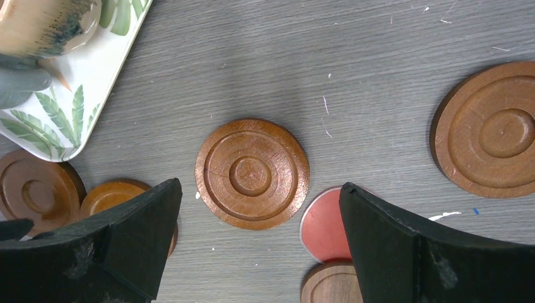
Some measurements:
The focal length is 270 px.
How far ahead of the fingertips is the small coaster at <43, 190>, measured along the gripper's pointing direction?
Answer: 81 millimeters
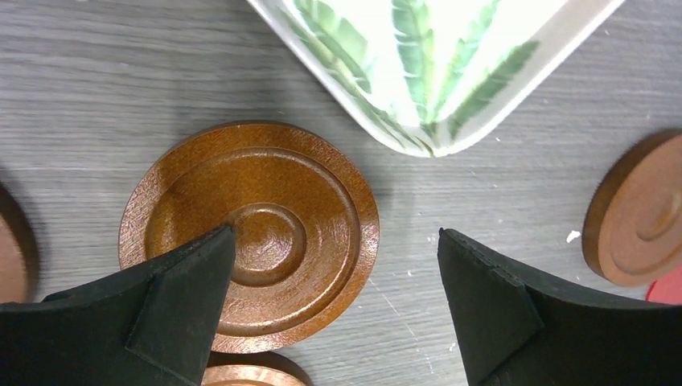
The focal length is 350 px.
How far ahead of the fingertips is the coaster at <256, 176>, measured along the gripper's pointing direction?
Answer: 18 millimeters
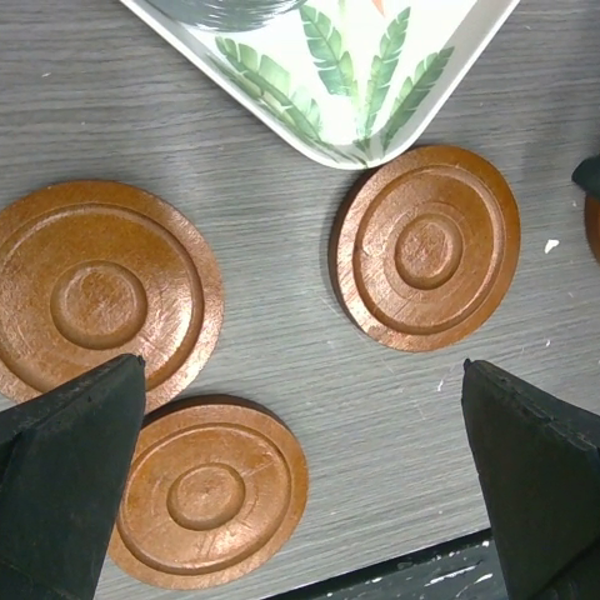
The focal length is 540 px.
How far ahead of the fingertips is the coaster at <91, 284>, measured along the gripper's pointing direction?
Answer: 75 millimeters
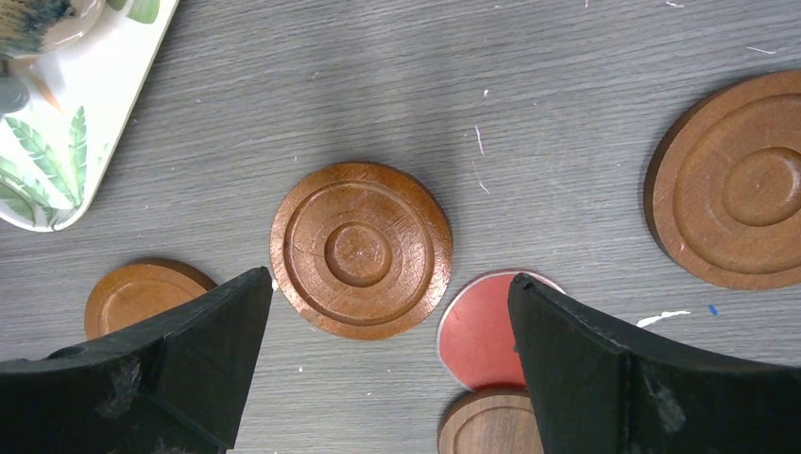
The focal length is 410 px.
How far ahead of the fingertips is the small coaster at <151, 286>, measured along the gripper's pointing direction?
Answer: 62 millimeters
